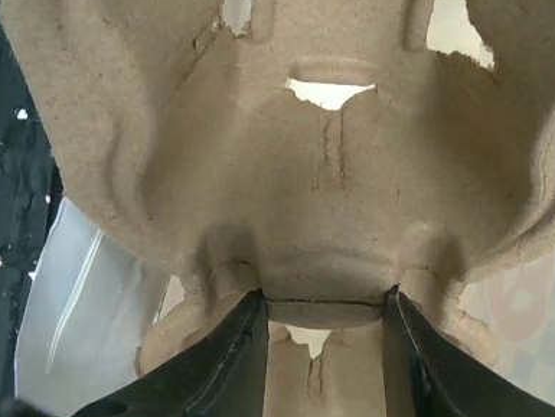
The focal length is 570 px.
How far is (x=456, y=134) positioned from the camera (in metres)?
0.136

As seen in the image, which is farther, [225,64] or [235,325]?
[225,64]

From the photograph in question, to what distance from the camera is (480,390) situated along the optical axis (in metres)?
0.079

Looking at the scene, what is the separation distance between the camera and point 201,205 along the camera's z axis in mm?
134

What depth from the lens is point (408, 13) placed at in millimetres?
130

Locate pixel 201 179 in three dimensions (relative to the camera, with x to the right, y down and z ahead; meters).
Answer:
(-0.017, -0.007, 0.135)

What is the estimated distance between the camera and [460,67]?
129 mm

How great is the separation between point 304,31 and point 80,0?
6.1cm

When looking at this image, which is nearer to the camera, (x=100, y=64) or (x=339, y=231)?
(x=100, y=64)

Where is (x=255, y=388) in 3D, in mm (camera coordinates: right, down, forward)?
(-4, 37, 114)

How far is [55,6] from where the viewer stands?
8.7 centimetres

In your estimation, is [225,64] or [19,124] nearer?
[225,64]

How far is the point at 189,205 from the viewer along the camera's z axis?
132 mm

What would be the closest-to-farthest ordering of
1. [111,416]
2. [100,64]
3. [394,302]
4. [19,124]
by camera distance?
1. [111,416]
2. [100,64]
3. [394,302]
4. [19,124]

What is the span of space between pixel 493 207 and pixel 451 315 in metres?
0.032

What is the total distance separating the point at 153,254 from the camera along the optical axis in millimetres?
128

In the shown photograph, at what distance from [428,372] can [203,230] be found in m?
0.065

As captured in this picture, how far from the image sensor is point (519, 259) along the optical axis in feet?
0.416

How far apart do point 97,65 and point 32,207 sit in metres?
0.294

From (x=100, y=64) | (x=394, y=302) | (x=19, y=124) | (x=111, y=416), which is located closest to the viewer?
(x=111, y=416)

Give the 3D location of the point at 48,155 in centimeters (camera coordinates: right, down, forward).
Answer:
(-13.9, -3.2, 36.1)

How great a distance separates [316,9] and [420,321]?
75 millimetres

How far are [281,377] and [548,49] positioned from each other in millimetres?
104
